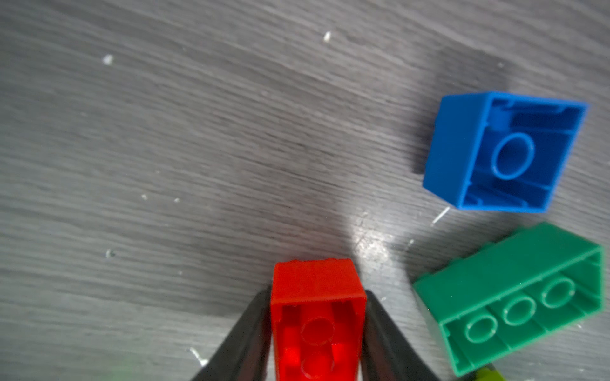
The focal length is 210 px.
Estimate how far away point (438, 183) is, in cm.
7.3
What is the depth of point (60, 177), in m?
0.072
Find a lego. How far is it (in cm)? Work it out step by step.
Position in the image: (503, 139)
Opposite edges: (497, 210), (511, 94)
Apparent span = √((511 - 497)² + (210 - 94)²) = 117 px
Real span ≈ 3.2 cm
Depth = focal length · real span / apparent span = 210 · 3.2 / 117 = 5.7 cm
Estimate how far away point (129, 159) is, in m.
0.072
